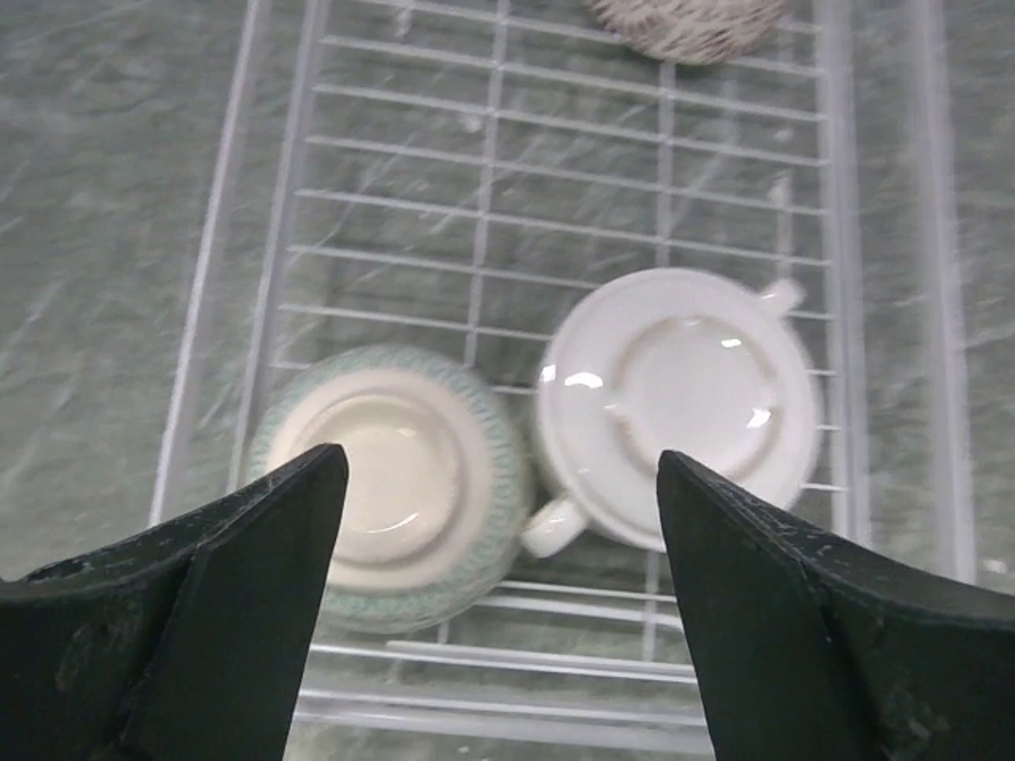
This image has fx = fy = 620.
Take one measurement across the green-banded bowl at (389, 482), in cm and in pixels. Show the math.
True size ≈ 10.2 cm
Opposite edges: (331, 357), (464, 610)
Size in the image = sqrt((464 - 331)^2 + (610 - 357)^2) = 286 px
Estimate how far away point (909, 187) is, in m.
0.359
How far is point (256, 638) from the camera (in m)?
0.097
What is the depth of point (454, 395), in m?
0.216
